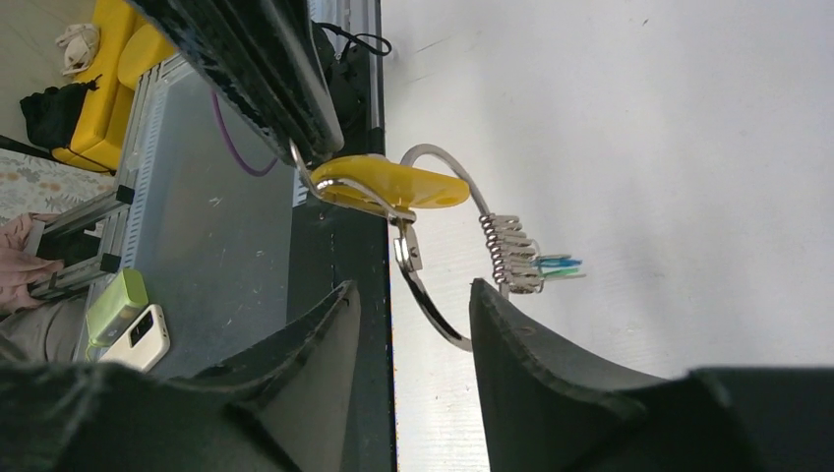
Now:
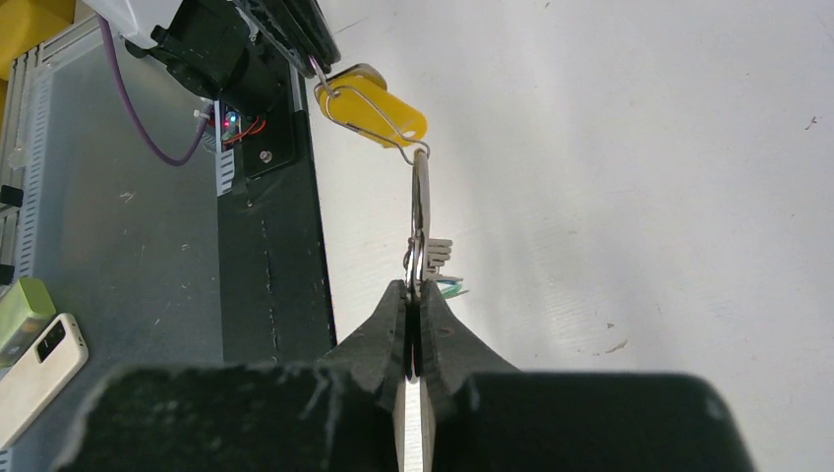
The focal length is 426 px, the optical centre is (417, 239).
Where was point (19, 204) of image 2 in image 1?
[130, 201]
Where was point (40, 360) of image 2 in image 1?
[132, 345]
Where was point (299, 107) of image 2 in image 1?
[376, 124]
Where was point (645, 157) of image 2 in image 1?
[756, 196]
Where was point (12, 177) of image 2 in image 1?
[127, 178]
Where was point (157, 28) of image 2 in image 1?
moved
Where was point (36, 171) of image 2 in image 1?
[146, 174]
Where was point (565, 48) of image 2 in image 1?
[664, 69]
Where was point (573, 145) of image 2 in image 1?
[667, 177]
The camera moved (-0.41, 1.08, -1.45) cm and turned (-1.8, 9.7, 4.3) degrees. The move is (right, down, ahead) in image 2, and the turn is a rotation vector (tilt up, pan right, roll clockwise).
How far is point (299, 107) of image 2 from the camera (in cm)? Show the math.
Match in image 1: (376, 124)
Lens distortion: small
Corrected for the turn = (376, 124) rotated by (1.8, -9.7, -4.3) degrees = (291, 112)
Disparity in x = 291 - 299 = -8 px, too small to triangulate
Depth by eye ~ 49.2 cm
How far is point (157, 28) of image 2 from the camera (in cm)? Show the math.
Match in image 1: it moved, so can't triangulate
Depth by eye ~ 37.7 cm
